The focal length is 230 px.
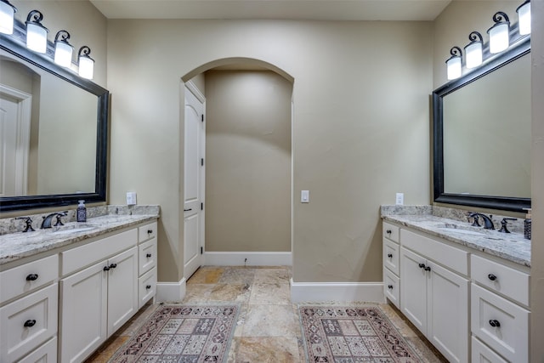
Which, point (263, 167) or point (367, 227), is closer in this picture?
point (367, 227)

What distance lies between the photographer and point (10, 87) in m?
1.47

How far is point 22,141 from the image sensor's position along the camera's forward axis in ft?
5.04

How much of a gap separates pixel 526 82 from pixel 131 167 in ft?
10.5

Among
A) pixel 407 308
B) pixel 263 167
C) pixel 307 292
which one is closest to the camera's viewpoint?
pixel 407 308

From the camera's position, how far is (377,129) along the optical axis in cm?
233

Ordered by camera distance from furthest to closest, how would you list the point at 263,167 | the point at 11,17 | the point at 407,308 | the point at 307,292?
the point at 263,167 > the point at 307,292 > the point at 407,308 > the point at 11,17

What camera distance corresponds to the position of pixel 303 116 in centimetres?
231

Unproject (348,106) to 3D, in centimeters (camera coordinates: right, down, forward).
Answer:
(78, -75, 233)

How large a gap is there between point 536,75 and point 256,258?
307 centimetres

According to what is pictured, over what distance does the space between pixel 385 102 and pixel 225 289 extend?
8.52 ft

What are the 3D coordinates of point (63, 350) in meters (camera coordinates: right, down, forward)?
(-1.15, 0.93, 1.27)

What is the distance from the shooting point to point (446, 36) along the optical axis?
2.18 meters

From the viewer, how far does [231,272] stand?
3025 millimetres

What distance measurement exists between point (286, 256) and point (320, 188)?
4.63ft

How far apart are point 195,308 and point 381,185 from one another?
215 centimetres

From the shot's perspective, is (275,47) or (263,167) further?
(263,167)

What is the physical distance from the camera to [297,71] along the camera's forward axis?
233 centimetres

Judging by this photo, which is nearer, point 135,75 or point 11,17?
point 11,17

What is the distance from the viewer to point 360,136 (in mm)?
2326

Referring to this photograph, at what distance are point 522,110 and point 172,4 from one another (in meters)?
2.89

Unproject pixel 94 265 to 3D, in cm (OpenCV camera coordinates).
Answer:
(-115, 55, 150)

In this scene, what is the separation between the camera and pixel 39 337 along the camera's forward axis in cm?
114
